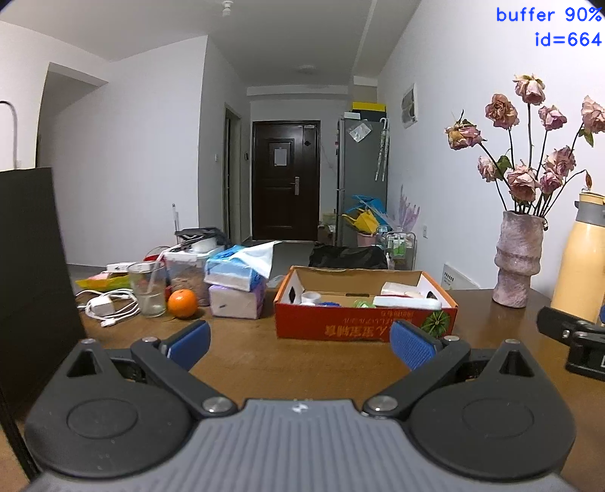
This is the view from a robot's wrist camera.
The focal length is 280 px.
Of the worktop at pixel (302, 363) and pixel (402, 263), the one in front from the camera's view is the worktop at pixel (302, 363).
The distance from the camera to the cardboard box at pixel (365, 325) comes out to 0.47m.
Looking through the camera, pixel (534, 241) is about 0.51m away.
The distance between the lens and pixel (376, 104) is 2.94m.
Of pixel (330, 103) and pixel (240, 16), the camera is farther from pixel (330, 103).
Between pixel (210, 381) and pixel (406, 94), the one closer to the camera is pixel (210, 381).
